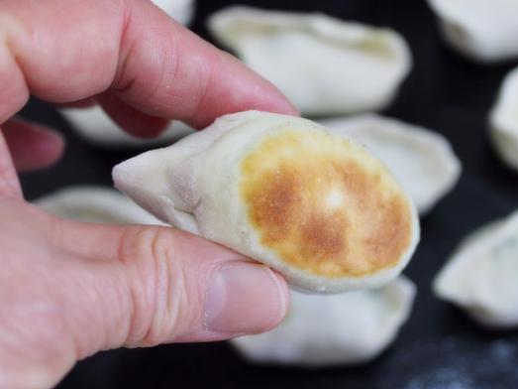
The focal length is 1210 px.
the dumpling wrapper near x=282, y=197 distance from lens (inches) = 8.2
